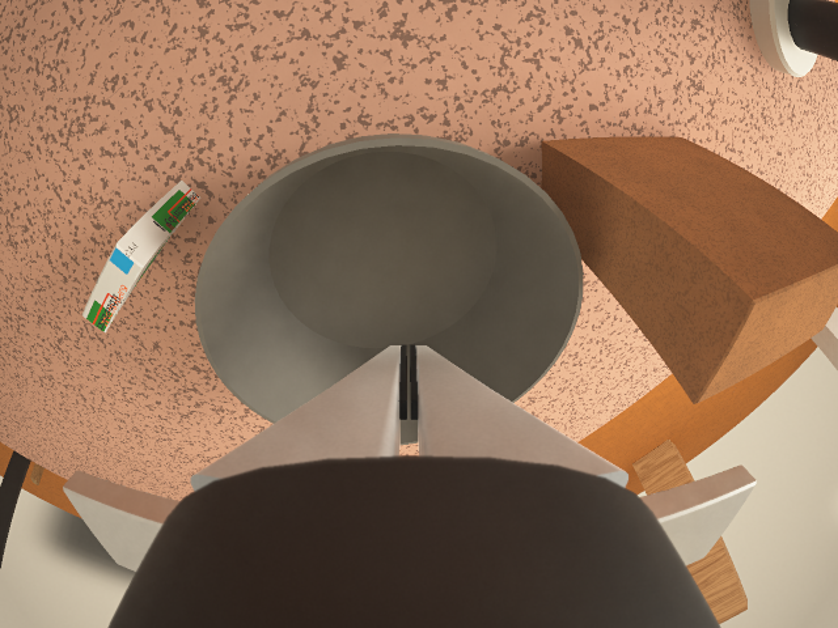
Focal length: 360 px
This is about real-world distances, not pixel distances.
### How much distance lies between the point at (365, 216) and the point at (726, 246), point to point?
153 mm

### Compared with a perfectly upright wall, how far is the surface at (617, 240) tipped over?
0°

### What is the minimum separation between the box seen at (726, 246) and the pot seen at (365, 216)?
10 mm

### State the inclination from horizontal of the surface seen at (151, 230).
90°

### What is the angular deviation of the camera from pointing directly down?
41°

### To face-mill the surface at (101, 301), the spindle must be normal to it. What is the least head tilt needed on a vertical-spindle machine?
0°

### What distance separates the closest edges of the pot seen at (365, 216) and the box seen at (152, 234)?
23 mm

